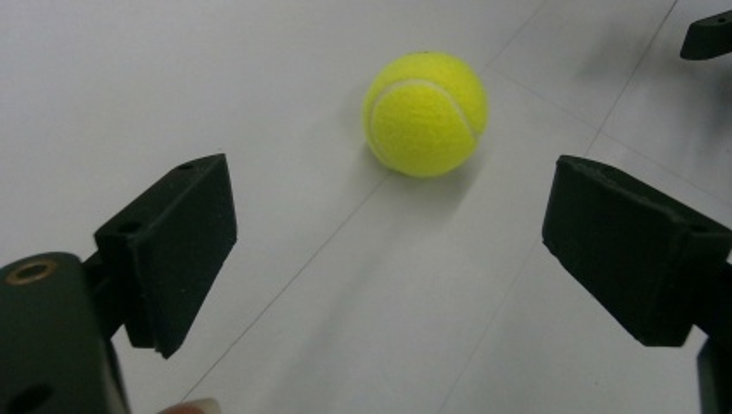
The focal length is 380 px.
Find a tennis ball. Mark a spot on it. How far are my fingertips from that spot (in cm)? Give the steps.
Where the fingertips would meet: pixel (382, 191), depth ≈ 10.8 cm
Tennis ball: pixel (425, 100), depth ≈ 17.8 cm
Forward = object depth - fingertip depth = 17.8 - 10.8 = 7.0 cm
Right of the fingertips ≈ 2.3 cm
Down from the fingertips ≈ -4.6 cm
Total distance = √(forward² + right² + down²) = √(7.0² + 2.3² + (-4.6)²) = 8.7 cm
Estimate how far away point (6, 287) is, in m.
0.059
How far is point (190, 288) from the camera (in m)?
0.078
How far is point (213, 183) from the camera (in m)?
0.088
